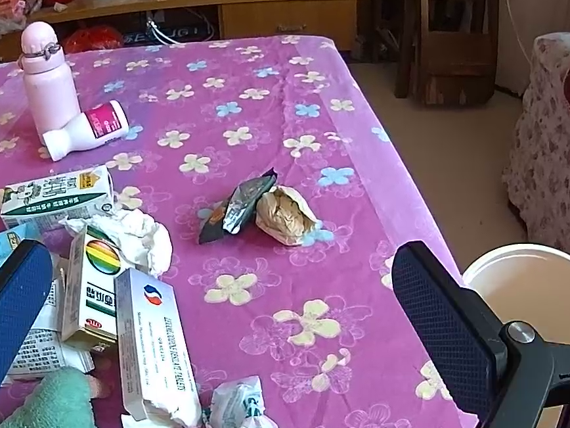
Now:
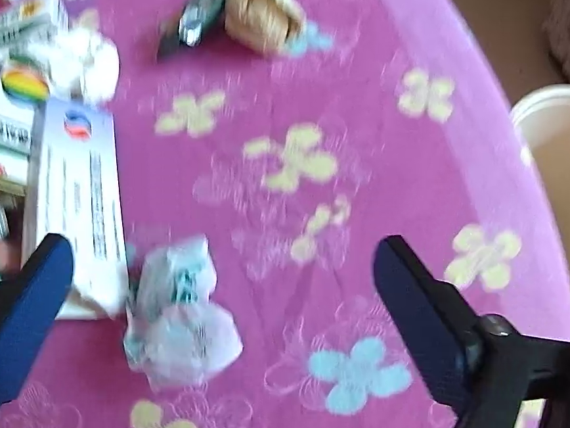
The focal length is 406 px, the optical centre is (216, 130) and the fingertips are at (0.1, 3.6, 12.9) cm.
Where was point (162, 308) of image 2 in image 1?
[239, 421]
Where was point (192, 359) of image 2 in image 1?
out of view
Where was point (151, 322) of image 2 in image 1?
out of view
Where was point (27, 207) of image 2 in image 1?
[122, 355]
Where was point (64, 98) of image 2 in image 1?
[140, 272]
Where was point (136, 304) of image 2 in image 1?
[210, 421]
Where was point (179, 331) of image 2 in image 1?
out of view
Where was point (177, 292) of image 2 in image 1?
[251, 410]
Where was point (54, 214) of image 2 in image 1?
[149, 362]
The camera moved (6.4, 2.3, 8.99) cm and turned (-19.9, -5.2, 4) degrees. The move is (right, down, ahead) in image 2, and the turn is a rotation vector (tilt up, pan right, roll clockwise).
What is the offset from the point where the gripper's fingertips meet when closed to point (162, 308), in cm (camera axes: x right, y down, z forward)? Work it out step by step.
In image 1: (239, 421)
Lens distortion: too large to triangulate
Estimated depth ≈ 14.8 cm
Right of the camera ≈ -2.1 cm
Down from the camera ≈ 7.0 cm
From the fingertips = (right, down, depth) - fingertips = (-2.1, 7.0, 14.8) - (0.1, 3.6, 12.9) = (-2.2, 3.4, 1.9) cm
Between the fingers? no
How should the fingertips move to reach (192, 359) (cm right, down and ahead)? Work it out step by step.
In image 1: out of view, so can't triangulate
Estimated depth ≈ 13.7 cm
Right of the camera ≈ -0.9 cm
Down from the camera ≈ 8.7 cm
From the fingertips = (right, down, depth) - fingertips = (-0.9, 8.7, 13.7) - (0.1, 3.6, 12.9) = (-1.0, 5.1, 0.8) cm
Between the fingers? no
